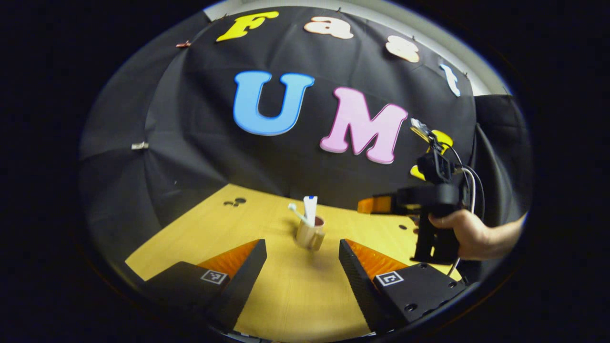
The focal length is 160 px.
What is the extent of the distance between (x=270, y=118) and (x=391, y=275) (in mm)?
625

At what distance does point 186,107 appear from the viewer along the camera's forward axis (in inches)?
19.38

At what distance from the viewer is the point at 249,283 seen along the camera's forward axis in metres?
0.086

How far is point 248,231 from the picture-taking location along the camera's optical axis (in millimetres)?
455

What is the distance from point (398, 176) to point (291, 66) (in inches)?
29.71

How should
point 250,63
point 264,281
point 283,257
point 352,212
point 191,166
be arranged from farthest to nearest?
point 352,212 > point 191,166 > point 250,63 > point 283,257 > point 264,281

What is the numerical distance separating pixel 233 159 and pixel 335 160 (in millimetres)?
458

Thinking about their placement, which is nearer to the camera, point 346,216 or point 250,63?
point 250,63

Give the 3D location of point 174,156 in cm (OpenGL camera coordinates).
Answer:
(-60.4, 9.4, -50.9)

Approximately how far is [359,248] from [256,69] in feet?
2.398

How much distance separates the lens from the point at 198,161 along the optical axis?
23.49 inches

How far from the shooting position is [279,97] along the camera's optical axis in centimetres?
53.1

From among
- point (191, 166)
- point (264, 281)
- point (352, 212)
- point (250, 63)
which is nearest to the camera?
point (264, 281)

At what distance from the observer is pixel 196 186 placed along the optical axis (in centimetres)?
61.1

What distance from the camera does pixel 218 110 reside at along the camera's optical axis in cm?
53.6

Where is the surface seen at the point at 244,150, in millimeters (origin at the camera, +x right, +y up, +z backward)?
(-268, 116, -632)

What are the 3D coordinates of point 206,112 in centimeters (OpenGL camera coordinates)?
(-44.8, 31.5, -53.1)

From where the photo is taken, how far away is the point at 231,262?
0.306ft

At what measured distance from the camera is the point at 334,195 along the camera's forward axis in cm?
72.6

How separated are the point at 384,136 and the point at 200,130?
824 mm

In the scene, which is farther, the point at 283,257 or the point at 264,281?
the point at 283,257

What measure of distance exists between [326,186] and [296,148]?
24.5 cm

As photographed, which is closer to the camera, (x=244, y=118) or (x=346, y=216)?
(x=244, y=118)
